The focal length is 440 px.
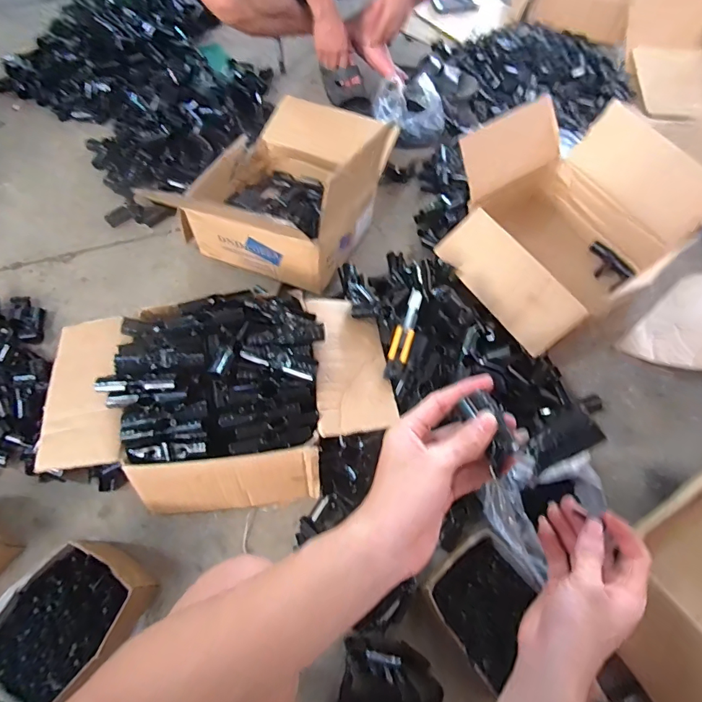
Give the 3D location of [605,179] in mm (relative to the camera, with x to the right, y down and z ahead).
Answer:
(578, -390, 991)

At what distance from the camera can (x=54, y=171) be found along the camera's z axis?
1130mm

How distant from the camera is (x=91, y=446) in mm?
673

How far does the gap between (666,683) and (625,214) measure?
0.898 meters

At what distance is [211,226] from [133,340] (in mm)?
304

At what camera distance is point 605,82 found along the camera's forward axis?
4.393 feet

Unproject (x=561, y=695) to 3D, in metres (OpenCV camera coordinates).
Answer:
(0.162, 0.265, 0.336)

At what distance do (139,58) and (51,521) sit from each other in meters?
1.279

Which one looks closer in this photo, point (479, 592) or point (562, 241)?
point (479, 592)

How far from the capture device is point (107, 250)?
39.44 inches

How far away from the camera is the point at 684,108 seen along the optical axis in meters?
1.366

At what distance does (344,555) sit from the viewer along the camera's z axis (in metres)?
0.293

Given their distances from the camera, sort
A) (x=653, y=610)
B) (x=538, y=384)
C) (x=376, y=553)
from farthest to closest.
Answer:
1. (x=538, y=384)
2. (x=653, y=610)
3. (x=376, y=553)

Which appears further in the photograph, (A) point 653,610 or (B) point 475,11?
(B) point 475,11

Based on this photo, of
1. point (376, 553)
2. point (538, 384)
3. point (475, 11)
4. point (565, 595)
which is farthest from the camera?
point (475, 11)

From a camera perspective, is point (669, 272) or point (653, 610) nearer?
point (653, 610)

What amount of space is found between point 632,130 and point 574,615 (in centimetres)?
98.9

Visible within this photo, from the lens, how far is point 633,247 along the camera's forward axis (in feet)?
3.352

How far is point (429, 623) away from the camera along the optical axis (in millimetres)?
706

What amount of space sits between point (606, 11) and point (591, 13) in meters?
0.045

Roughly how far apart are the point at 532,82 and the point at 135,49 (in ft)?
3.887

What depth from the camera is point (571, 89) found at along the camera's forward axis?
52.71 inches

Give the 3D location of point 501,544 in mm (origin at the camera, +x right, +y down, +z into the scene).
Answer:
(236, 303, 683)
